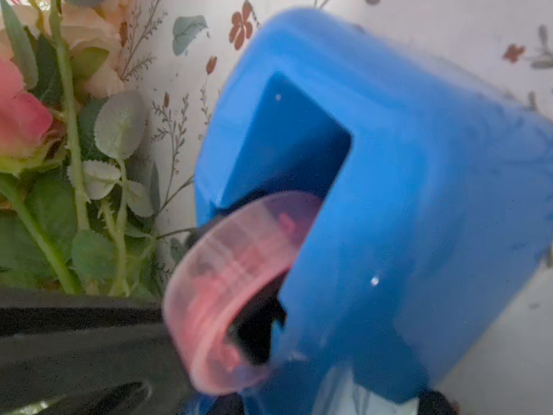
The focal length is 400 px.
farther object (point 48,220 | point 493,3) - point 48,220
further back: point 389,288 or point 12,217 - point 12,217
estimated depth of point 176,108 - 20.1 centimeters
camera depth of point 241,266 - 6.8 centimeters
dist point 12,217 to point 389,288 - 21.0 centimeters
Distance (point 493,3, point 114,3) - 21.5 centimeters
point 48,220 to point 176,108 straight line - 7.7 centimeters
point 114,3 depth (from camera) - 23.5 centimeters
